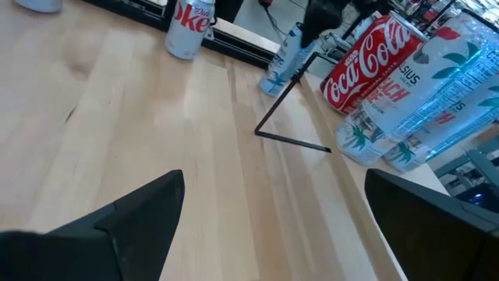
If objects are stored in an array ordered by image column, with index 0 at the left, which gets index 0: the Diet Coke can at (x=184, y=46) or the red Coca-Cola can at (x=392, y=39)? the Diet Coke can
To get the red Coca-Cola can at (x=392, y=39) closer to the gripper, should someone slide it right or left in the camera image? left
